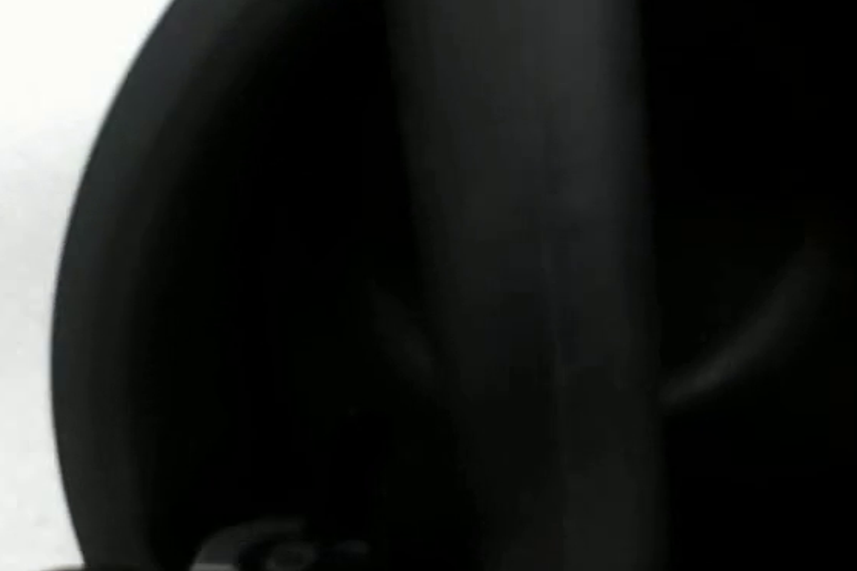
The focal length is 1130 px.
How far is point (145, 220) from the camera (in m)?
0.133
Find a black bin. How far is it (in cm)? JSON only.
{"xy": [116, 239], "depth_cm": 13.4}
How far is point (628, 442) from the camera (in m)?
0.131
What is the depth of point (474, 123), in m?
0.116
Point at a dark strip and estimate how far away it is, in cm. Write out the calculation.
Location: (531, 159)
Endpoints: (425, 285), (651, 273)
Apparent size = √((651 - 425)² + (285 - 273)²) = 226 px
Real size ≈ 2.5 cm
Distance = focal length × real size / apparent size = 1130 × 2.5 / 226 = 12.5 cm
